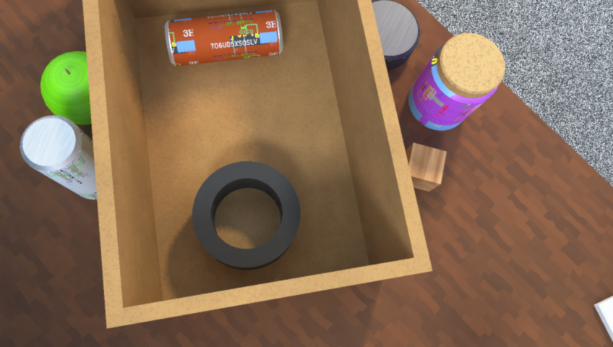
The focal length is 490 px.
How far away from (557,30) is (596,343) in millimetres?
1341

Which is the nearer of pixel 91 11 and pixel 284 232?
pixel 91 11

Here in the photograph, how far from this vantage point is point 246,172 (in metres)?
0.536

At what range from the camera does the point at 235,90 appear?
61.0 cm

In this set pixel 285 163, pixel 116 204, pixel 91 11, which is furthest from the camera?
pixel 285 163

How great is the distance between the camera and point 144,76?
1.979 ft

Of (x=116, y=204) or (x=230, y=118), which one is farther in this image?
(x=230, y=118)

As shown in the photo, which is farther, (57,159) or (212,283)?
(212,283)

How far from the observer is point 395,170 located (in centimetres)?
42.7

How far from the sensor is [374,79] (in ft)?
1.473

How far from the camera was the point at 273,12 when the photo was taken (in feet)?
1.922

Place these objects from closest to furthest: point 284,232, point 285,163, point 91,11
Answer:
point 91,11, point 284,232, point 285,163

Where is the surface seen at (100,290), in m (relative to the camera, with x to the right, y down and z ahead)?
(-0.226, 0.128, 0.540)

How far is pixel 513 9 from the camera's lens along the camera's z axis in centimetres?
163.5

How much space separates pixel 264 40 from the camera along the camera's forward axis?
581mm

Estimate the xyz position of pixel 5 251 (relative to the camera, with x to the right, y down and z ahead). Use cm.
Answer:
(-33.0, 8.6, 54.1)

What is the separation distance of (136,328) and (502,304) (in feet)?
1.362

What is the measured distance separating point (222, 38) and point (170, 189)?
18.4cm

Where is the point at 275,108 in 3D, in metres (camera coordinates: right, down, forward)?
(-0.039, -0.081, 0.609)

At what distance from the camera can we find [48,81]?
52.2 centimetres

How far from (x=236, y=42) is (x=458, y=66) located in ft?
0.823

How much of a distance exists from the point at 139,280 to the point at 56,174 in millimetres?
123

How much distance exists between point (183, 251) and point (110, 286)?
17.5 centimetres
